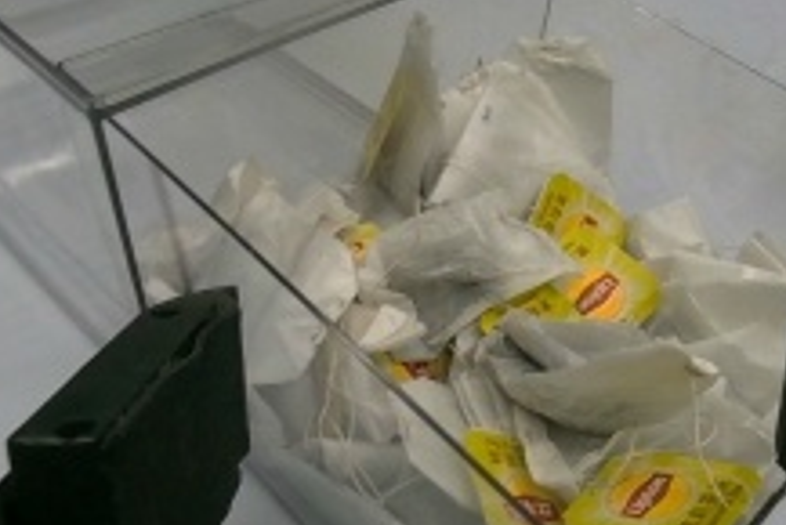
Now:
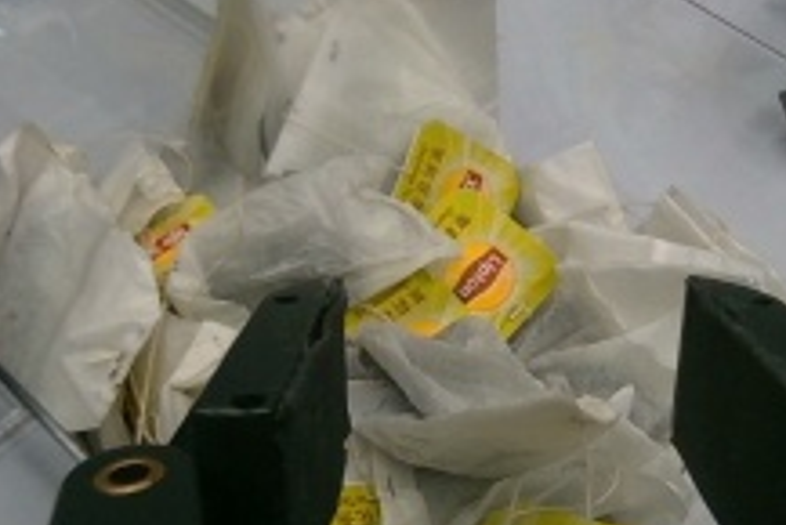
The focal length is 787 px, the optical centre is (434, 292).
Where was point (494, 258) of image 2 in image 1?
[608, 281]
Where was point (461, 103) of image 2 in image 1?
[581, 163]
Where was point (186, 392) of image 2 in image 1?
[370, 355]
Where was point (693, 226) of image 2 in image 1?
[775, 262]
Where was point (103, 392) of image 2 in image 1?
[304, 351]
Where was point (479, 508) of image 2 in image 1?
[602, 452]
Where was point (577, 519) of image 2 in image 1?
[684, 457]
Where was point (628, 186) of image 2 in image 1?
[717, 236]
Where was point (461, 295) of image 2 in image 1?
[580, 308]
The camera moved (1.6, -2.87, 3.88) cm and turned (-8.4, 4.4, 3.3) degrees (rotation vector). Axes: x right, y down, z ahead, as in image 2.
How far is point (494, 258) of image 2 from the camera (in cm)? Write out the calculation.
Same point in image 1: (608, 281)
Lens distortion: small
With the camera's turn undone = (608, 281) rotated by (8.4, -4.4, -3.3) degrees = (543, 157)
Parallax in y = 157 - 258 = -101 px
Pixels from centre = 157 - 292 = -135 px
Depth = (focal length × move down - pixels from centre × move ahead) / parallax = (787 × (-2.87) - (-135) × 3.88) / (-101) = (-2258.69 - (-523.8)) / (-101) = -1734.89 / (-101) = 17.2 cm
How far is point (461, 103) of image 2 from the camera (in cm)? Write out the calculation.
Same point in image 1: (581, 163)
Lens distortion: small
With the camera's turn undone = (581, 163) rotated by (8.4, -4.4, -3.3) degrees = (512, 36)
Parallax in y = 36 - 103 = -67 px
Pixels from centre = 36 - 292 = -256 px
Depth = (focal length × move down - pixels from centre × move ahead) / parallax = (787 × (-2.87) - (-256) × 3.88) / (-67) = (-2258.69 - (-993.28)) / (-67) = -1265.41 / (-67) = 18.9 cm
